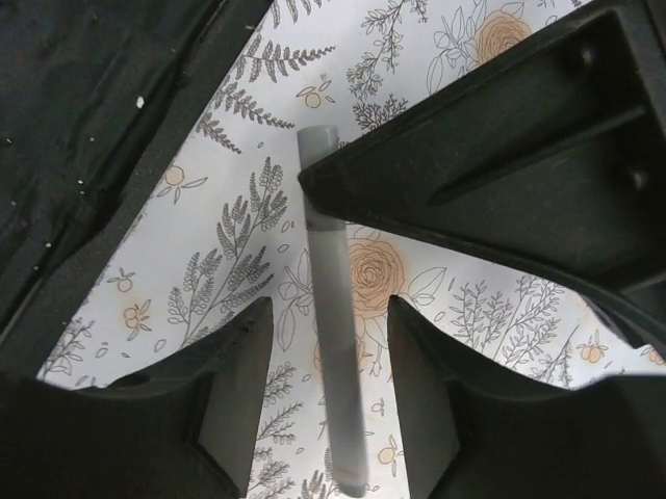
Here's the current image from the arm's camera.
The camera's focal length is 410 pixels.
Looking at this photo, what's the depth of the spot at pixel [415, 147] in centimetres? ~10.2 centimeters
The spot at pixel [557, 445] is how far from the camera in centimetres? ~4.3 centimeters
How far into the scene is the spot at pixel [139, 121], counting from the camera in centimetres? ~17.5 centimeters
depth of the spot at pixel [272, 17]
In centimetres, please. ~18.6 centimeters
